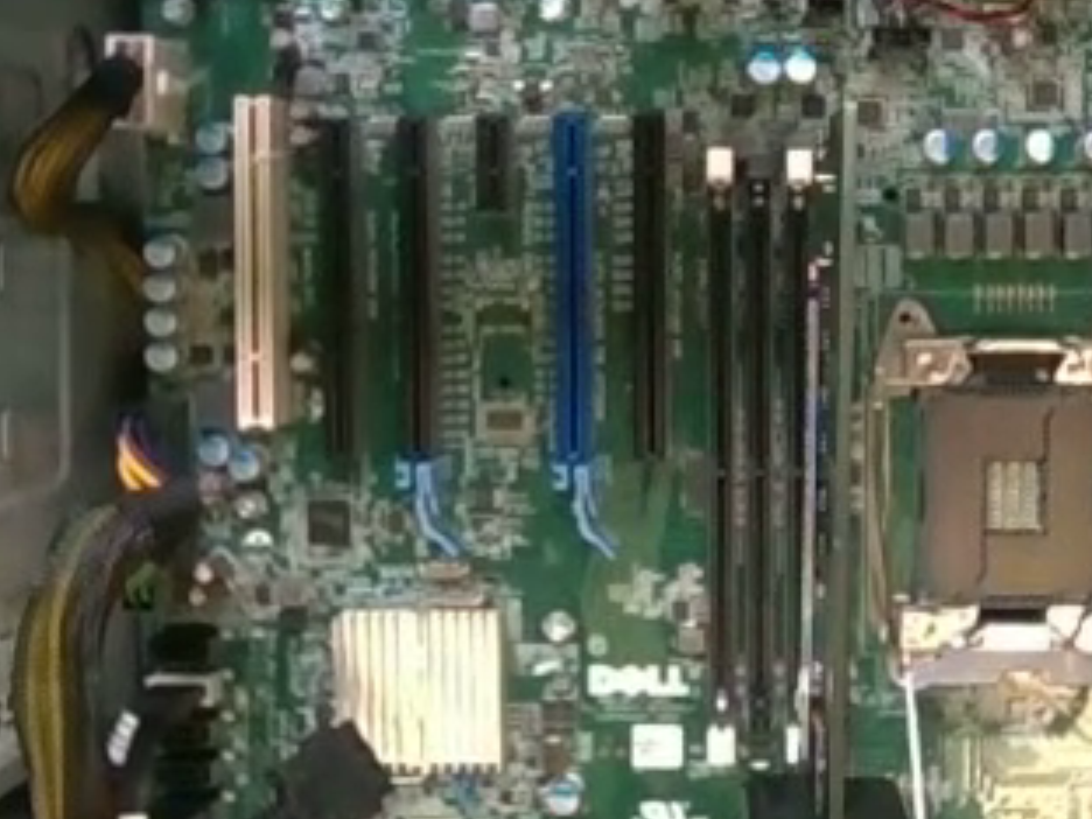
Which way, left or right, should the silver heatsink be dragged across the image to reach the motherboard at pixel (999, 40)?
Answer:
right
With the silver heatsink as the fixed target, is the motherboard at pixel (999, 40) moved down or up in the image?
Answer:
down
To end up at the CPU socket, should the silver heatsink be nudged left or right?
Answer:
right
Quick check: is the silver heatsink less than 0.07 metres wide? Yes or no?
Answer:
yes
